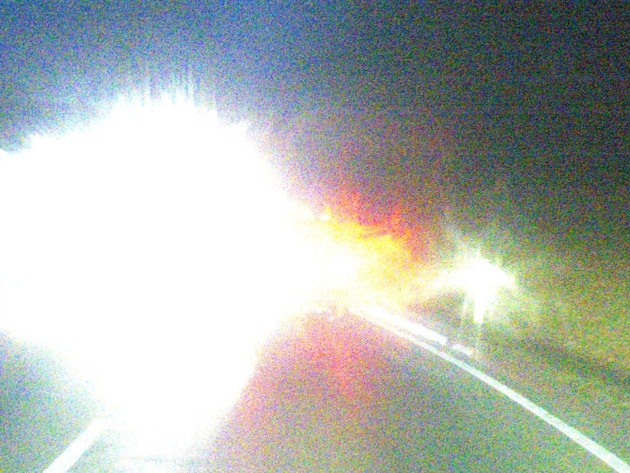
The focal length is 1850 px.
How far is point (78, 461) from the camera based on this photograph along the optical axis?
12.0 metres

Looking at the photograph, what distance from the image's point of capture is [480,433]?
14.1 m

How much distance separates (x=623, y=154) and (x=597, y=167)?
9.85 ft

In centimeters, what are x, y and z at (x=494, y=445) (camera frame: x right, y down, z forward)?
(130, 149, 1327)

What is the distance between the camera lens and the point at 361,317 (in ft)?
95.7

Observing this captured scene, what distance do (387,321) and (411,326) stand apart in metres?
2.77

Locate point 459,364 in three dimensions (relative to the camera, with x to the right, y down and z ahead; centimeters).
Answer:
(167, 148, 2141)

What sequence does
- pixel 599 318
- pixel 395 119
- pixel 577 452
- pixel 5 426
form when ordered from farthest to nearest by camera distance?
pixel 395 119, pixel 599 318, pixel 5 426, pixel 577 452

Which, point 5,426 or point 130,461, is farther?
point 5,426

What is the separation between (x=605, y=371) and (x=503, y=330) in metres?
7.36

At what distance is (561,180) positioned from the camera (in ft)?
139

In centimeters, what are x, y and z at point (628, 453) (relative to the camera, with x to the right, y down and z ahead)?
(221, 152, 1293)

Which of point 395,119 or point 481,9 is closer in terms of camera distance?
point 481,9

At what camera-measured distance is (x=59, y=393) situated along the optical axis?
17055 mm

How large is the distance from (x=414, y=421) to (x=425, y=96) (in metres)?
46.5

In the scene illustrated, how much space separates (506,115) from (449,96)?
13753mm

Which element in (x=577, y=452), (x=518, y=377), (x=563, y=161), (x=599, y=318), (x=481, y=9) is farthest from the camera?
(x=481, y=9)

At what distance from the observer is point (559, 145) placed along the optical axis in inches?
1702

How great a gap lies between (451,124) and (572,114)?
1893 centimetres

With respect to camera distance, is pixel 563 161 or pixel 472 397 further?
pixel 563 161

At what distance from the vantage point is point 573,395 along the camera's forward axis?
16.4 metres

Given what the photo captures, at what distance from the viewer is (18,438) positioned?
43.1 feet

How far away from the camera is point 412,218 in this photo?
96.0ft
